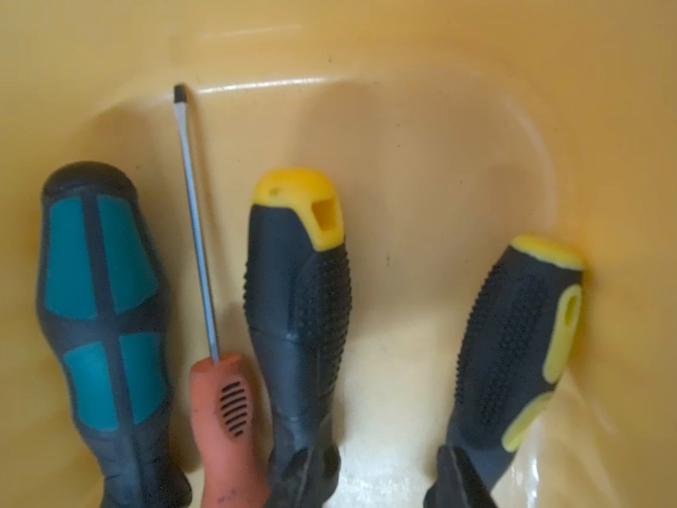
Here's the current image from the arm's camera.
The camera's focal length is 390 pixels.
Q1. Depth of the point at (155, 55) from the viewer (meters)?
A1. 0.105m

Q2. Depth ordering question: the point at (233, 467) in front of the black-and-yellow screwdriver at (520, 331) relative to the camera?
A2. nope

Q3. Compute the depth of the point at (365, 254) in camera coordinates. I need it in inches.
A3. 4.5in

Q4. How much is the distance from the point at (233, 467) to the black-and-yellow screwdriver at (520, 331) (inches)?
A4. 3.4in

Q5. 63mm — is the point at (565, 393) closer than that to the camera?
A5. nope

